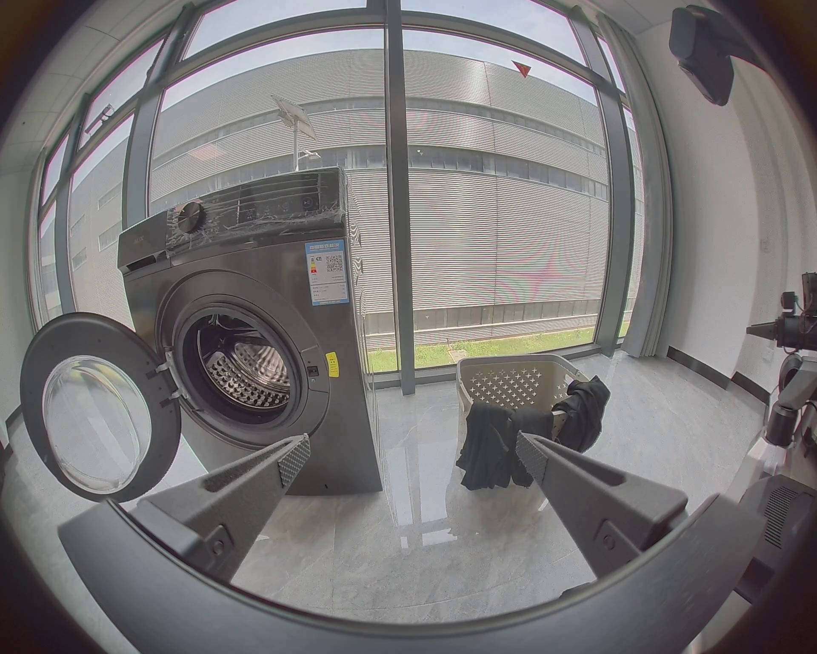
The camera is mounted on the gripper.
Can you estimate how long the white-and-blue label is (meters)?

0.109 m

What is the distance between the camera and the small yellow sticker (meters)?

0.411 m

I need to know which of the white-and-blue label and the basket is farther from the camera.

the basket

